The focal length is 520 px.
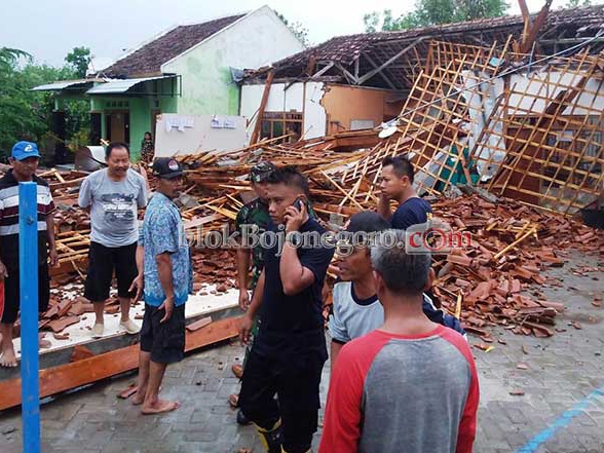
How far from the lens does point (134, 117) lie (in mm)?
21350

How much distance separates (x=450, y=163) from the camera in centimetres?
1253

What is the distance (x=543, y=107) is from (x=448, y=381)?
11738 mm

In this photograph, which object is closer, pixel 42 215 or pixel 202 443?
pixel 202 443

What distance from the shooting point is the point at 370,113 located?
1871 cm

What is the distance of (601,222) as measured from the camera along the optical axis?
10899 millimetres

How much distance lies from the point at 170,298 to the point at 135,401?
42.6 inches

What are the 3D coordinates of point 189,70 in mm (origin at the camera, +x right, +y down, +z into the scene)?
(-4271, -5930, 19887)

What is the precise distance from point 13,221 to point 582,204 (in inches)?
432

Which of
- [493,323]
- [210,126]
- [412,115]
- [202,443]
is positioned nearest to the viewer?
[202,443]

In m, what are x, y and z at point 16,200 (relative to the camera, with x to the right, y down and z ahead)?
(-2.28, -0.20, 4.19)

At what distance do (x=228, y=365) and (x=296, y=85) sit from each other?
14501mm

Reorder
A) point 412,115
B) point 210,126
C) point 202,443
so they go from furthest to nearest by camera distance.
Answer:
point 210,126
point 412,115
point 202,443

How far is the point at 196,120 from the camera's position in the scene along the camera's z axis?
50.7 ft

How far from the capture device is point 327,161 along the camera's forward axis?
11.5 meters

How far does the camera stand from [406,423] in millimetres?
1771

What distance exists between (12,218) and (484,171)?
1049 centimetres

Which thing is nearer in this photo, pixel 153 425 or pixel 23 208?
pixel 23 208

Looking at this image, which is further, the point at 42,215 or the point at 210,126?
the point at 210,126

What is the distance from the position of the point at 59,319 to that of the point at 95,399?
4.33ft

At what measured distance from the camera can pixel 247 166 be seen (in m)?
10.2

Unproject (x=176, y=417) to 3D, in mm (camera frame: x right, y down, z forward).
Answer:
(-984, 1494, 4096)

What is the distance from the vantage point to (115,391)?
4496 millimetres
